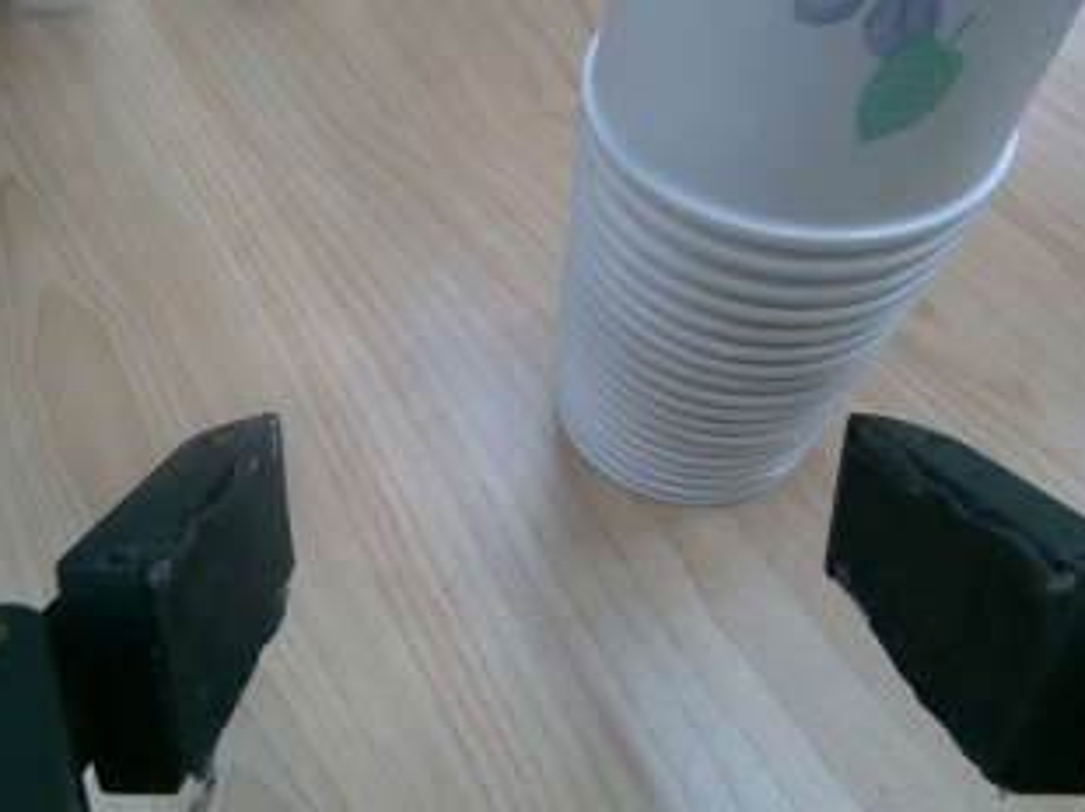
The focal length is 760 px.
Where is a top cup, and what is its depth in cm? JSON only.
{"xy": [813, 113], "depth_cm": 10.0}
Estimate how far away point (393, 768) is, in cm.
16.4
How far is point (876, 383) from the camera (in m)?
0.212
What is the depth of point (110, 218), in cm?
25.0
